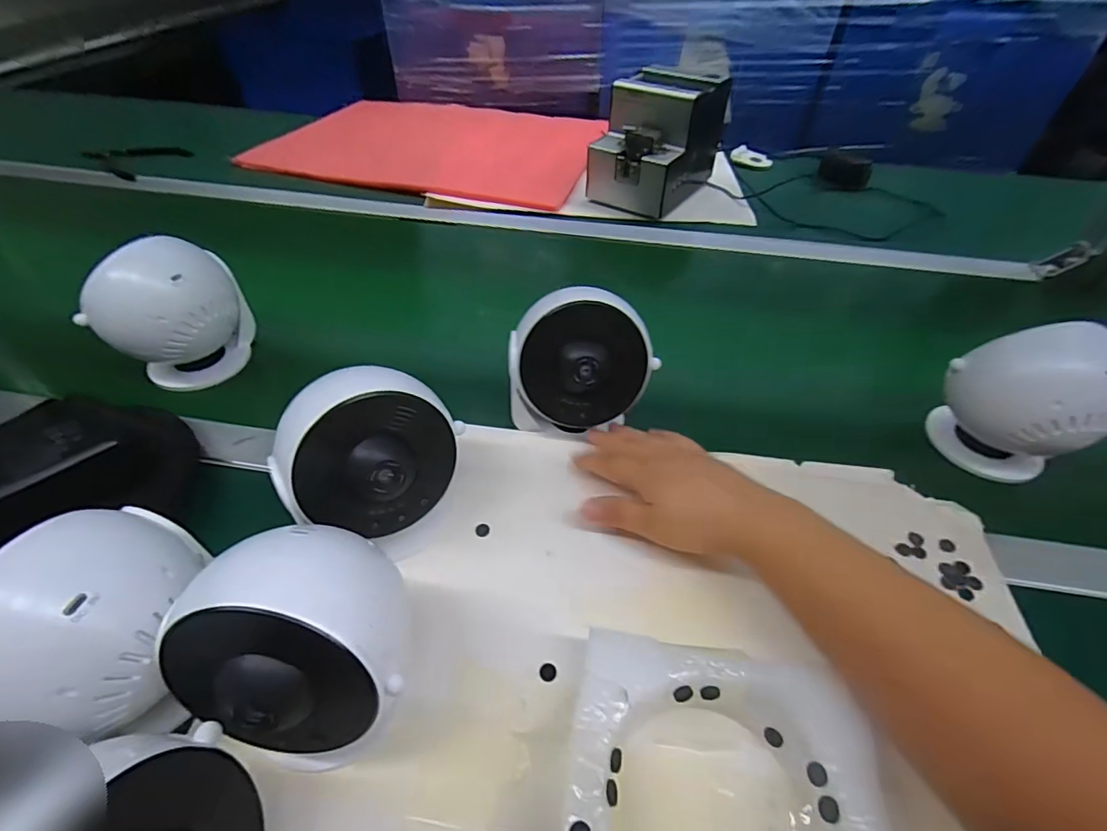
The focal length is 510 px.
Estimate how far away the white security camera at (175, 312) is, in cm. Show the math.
Edge pixels: (103, 258), (246, 364)
Actual span ≈ 15.9 cm
Apparent span = sqrt((246 - 103)^2 + (364 - 258)^2) = 178 px
Distance from the camera = focal length * actual span / apparent span = 510 * 15.9 / 178 = 45.6 cm
